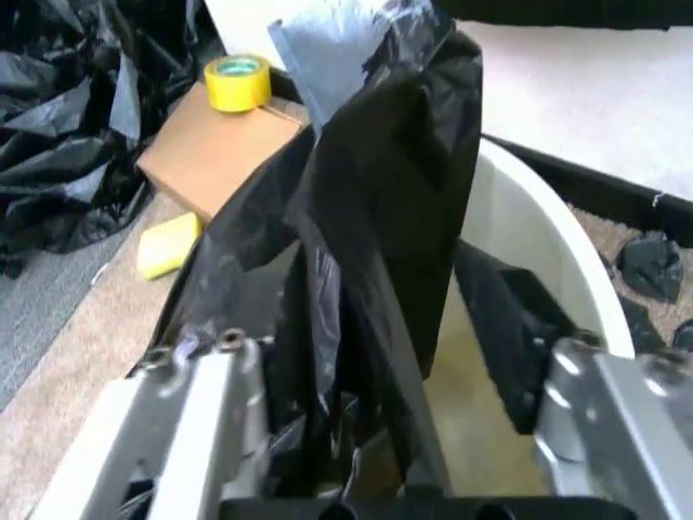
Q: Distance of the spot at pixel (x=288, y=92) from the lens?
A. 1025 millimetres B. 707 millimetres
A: B
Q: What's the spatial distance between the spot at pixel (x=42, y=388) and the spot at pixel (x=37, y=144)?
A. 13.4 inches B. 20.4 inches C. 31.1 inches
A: A
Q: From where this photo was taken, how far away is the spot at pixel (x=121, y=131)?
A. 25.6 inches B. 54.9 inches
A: A
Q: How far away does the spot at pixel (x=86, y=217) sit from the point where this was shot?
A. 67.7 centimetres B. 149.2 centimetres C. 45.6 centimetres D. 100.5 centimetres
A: A
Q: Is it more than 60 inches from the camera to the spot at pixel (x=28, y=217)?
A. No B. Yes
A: A
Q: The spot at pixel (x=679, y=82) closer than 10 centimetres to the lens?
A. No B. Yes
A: A
